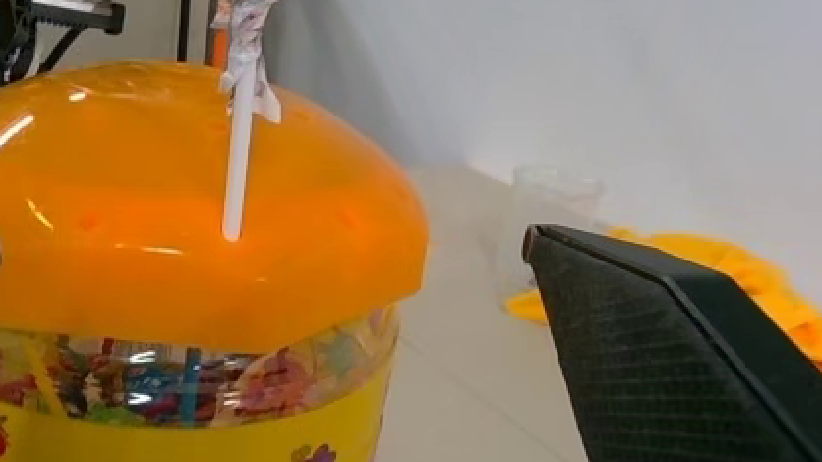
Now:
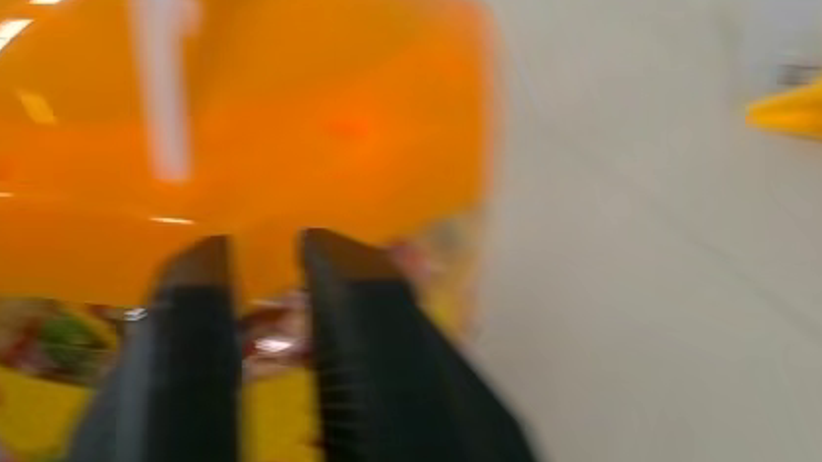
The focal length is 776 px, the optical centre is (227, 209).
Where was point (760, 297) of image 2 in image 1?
[535, 443]
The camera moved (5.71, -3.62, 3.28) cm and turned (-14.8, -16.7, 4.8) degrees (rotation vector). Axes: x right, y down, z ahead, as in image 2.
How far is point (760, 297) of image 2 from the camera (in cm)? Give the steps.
Match in image 1: (535, 443)
Lens distortion: too large to triangulate
Depth by eye ≈ 35.7 cm
